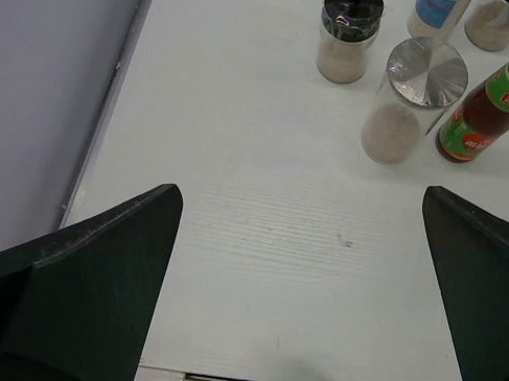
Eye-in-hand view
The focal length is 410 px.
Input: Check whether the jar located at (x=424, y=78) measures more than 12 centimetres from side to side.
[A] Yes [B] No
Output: B
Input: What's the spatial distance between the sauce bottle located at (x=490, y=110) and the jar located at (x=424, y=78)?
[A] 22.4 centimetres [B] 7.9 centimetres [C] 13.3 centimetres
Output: B
